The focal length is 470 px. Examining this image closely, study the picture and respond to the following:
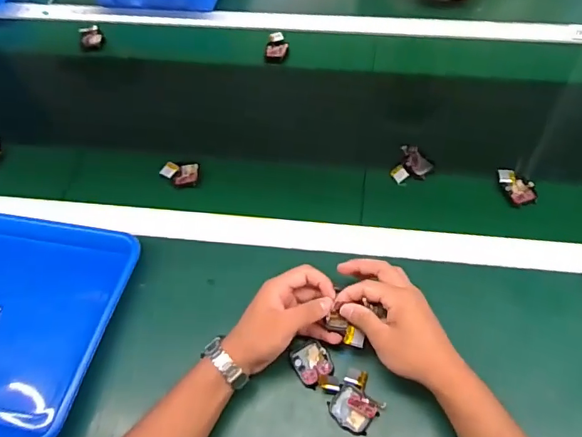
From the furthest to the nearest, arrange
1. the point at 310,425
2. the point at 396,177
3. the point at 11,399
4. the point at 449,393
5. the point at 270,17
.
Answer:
the point at 270,17, the point at 396,177, the point at 11,399, the point at 310,425, the point at 449,393

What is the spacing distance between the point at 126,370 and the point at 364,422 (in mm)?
267

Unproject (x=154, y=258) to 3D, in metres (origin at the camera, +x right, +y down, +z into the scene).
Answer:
(-0.161, 0.048, 0.579)

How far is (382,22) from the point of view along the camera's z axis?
800 mm

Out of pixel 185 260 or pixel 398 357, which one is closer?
pixel 398 357

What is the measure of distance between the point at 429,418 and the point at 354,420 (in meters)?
0.07

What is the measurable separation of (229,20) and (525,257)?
1.972 feet

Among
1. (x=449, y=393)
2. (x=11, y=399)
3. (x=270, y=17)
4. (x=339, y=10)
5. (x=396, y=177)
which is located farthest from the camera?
(x=339, y=10)

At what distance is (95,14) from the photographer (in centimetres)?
92.6

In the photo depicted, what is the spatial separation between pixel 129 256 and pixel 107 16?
0.56 m

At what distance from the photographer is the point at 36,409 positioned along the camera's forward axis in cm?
51.2

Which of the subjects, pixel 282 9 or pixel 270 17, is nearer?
pixel 270 17

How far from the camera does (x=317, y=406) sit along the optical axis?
47.8 centimetres

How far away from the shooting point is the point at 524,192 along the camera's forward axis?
0.58 m

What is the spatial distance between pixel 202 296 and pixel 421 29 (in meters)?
0.57

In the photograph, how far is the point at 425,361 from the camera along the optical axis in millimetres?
412

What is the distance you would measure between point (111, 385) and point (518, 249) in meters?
0.51

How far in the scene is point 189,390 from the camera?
17.75 inches

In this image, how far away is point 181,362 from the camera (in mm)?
553

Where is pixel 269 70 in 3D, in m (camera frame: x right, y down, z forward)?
(-0.033, -0.245, 0.796)

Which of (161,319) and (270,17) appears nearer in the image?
(161,319)

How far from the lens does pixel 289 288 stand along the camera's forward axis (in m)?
0.48

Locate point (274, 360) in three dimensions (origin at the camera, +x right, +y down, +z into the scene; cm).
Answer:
(-1.6, 14.8, 49.0)
